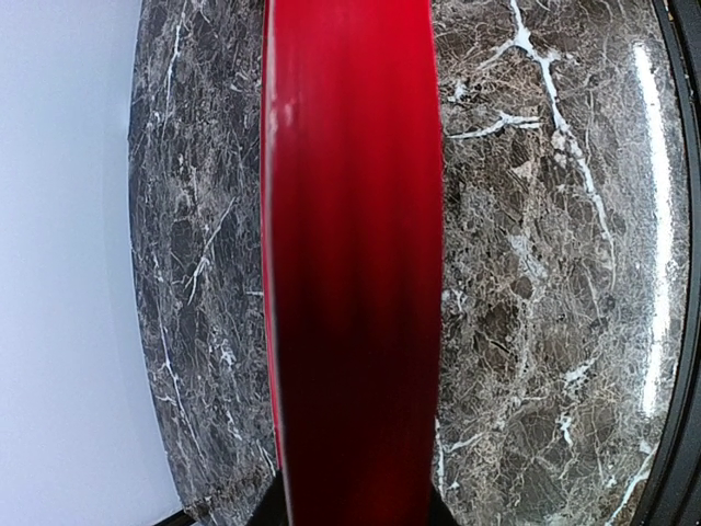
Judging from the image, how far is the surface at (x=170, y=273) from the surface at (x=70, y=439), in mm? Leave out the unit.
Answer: 355
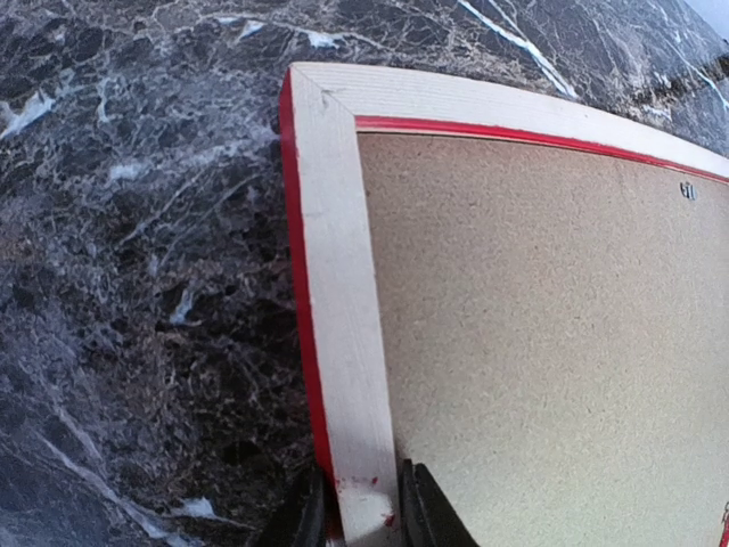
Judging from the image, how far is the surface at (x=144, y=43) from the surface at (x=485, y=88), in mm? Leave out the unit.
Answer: 109
